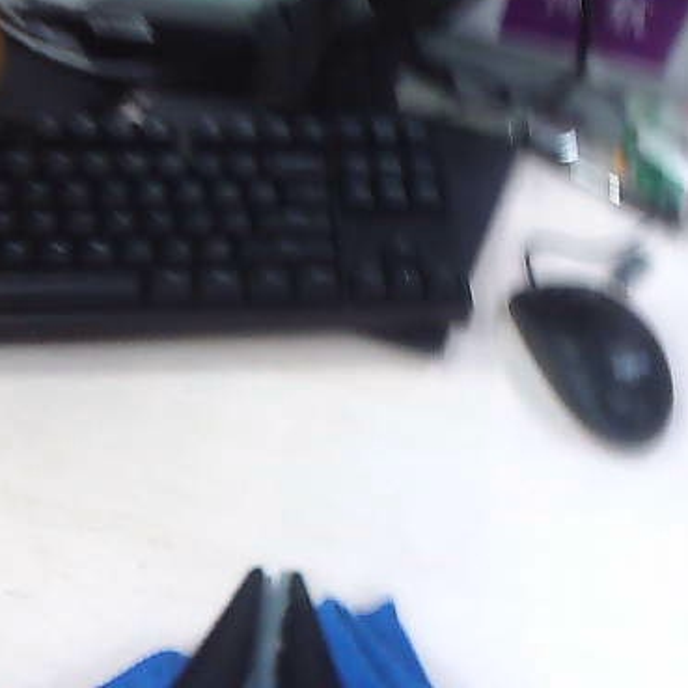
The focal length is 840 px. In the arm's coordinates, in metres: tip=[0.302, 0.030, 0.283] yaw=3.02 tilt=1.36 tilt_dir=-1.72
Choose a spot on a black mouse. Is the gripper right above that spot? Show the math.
Black mouse: pixel (593, 360)
Going straight down, the gripper lands: below the picture
Gap right in the picture ≈ 0.151 m
Gap up in the picture ≈ 0.238 m
Picture right, in the arm's axes = (cos(yaw), sin(yaw)) = (cos(3.02), sin(3.02)) = (-0.993, 0.121)
Picture up, in the arm's axes = (-sin(yaw), cos(yaw)) = (-0.121, -0.993)
Move = gap right × picture right + gap up × picture up = 0.151 × (-0.993, 0.121) + 0.238 × (-0.121, -0.993) = (-0.179, -0.218) m
Target = tip + move = (0.302, 0.030) + (-0.179, -0.218) = (0.123, -0.188) m
Distance to move = √((-0.179)² + (-0.218)²) = 0.282 m
Lined up (within 0.02 m)? 0.282 ≥ 0.02, so no
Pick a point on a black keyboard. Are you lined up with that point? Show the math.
Black keyboard: pixel (99, 230)
Going straight down, the gripper lands: below the picture
Gap right in the picture ≈ -0.103 m
Gap up in the picture ≈ 0.282 m
Picture right, in the arm's axes = (cos(yaw), sin(yaw)) = (cos(3.02), sin(3.02)) = (-0.993, 0.121)
Picture up, in the arm's axes = (-sin(yaw), cos(yaw)) = (-0.121, -0.993)
Move = gap right × picture right + gap up × picture up = -0.103 × (-0.993, 0.121) + 0.282 × (-0.121, -0.993) = (0.068, -0.292) m
Target = tip + move = (0.302, 0.030) + (0.068, -0.292) = (0.370, -0.262) m
Distance to move = √(0.068² + (-0.292)²) = 0.300 m
Lined up (within 0.02 m)? 0.300 ≥ 0.02, so no
